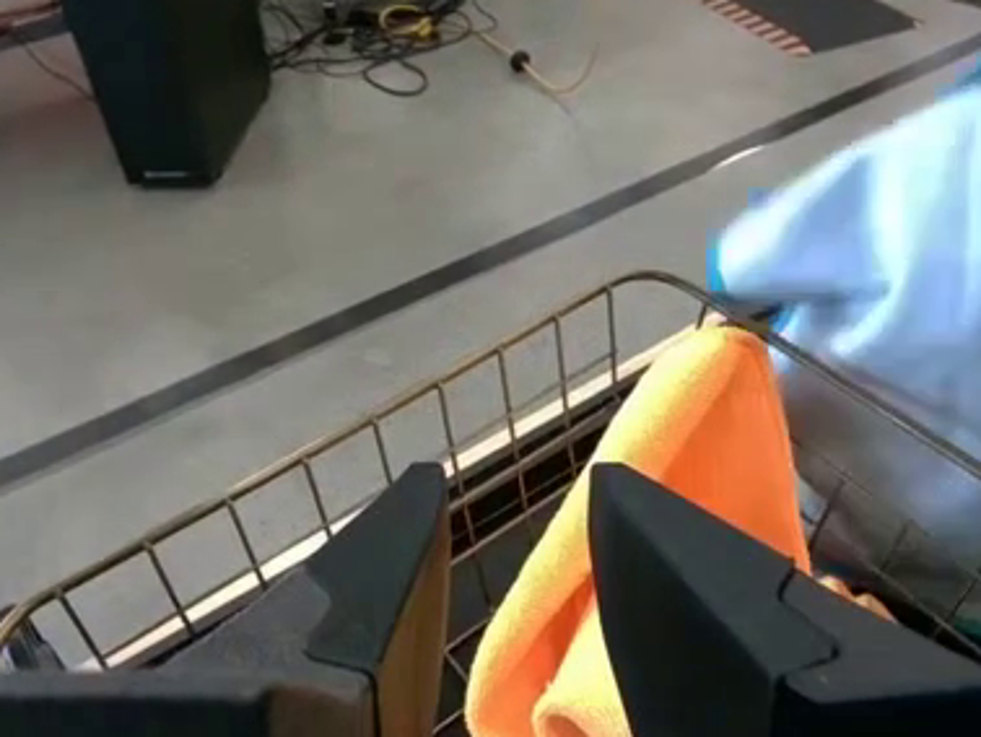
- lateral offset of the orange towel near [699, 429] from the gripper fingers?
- Right: 8 cm
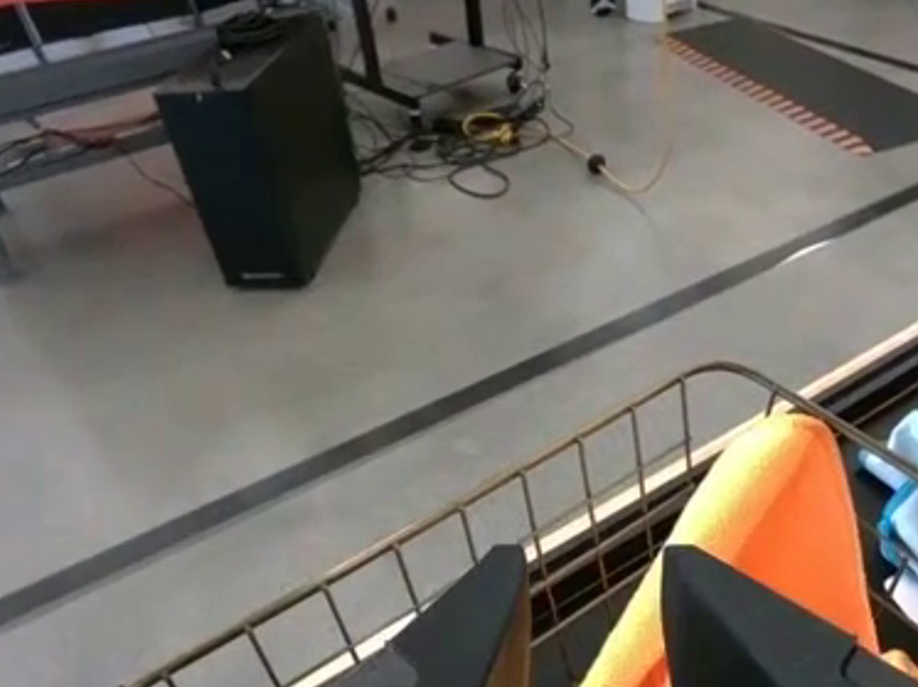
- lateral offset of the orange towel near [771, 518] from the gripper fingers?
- Right: 8 cm
